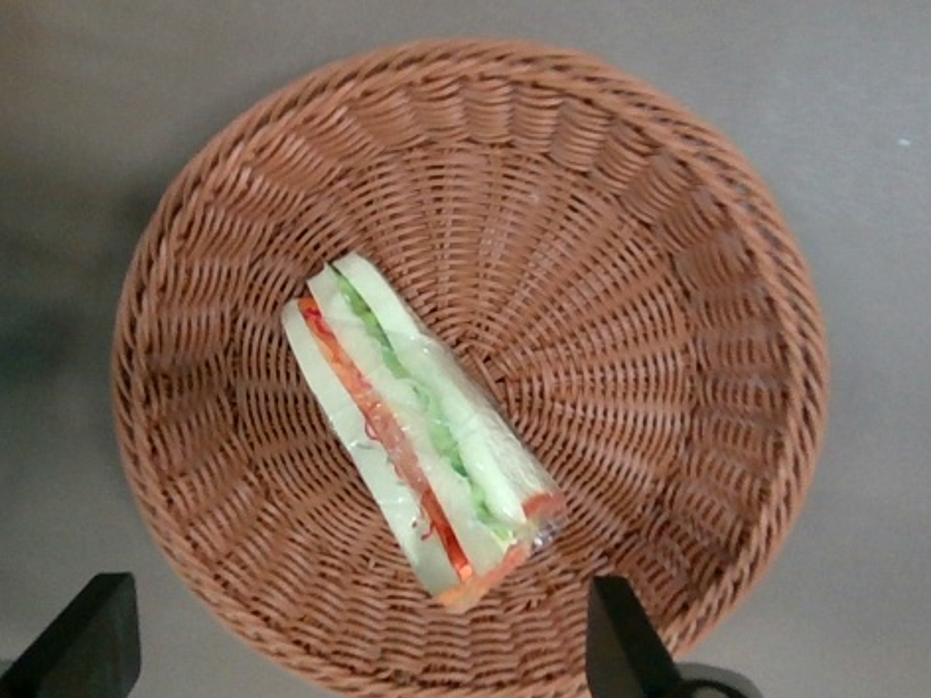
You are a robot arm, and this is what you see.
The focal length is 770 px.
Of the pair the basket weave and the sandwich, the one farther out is the basket weave.
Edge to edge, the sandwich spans 52mm.
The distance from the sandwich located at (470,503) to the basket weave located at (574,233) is 138mm.
